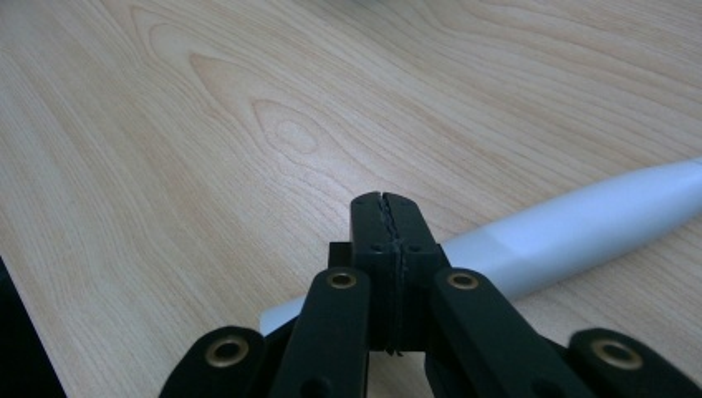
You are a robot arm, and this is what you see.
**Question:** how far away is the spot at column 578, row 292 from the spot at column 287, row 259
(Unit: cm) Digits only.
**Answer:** 10.3

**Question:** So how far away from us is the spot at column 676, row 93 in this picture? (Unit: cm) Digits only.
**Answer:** 14.6

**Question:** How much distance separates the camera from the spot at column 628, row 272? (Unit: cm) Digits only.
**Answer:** 12.0

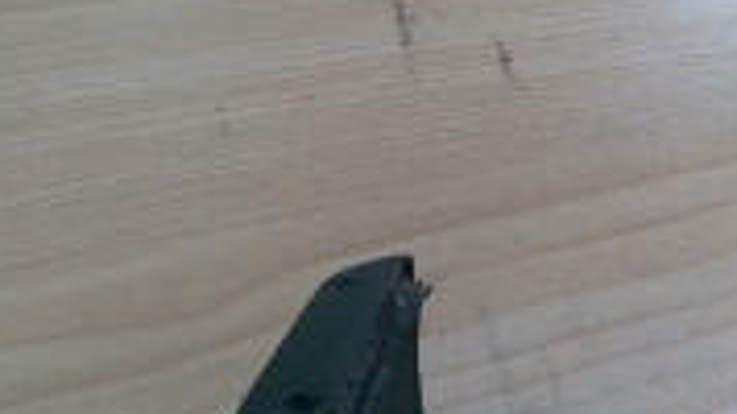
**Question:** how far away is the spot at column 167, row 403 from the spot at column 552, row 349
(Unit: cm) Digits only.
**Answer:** 6.9

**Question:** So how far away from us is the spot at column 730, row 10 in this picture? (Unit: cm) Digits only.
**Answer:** 21.2

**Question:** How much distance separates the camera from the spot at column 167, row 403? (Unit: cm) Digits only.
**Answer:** 16.4

